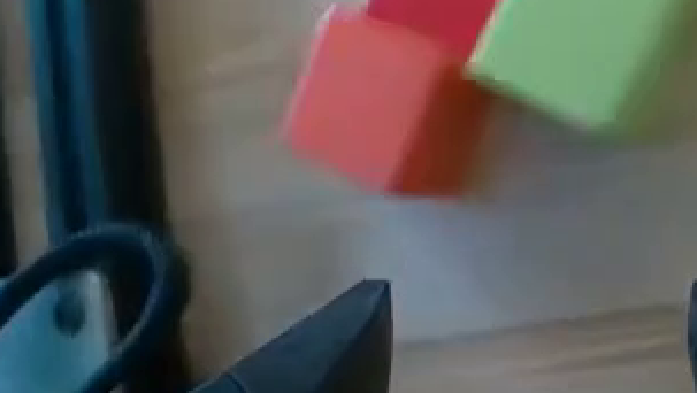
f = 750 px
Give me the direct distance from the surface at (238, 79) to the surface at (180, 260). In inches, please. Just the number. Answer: 2
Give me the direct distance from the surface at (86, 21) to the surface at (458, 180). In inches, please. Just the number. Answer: 4
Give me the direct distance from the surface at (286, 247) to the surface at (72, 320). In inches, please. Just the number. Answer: 2
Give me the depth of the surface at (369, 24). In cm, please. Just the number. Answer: 15
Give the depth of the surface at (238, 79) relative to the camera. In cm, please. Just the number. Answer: 20
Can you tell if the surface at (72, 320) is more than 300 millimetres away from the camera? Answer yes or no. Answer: no
